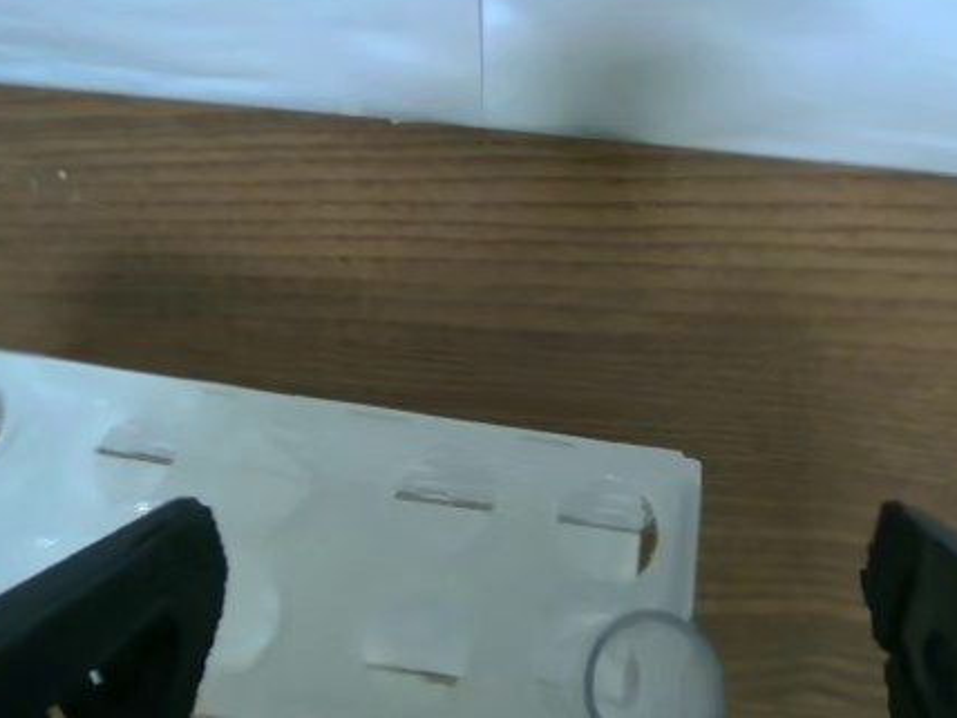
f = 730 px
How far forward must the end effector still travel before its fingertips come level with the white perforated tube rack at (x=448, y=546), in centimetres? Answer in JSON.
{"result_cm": 2.1}
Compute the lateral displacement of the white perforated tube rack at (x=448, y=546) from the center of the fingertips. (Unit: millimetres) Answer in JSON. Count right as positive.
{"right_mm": -19}
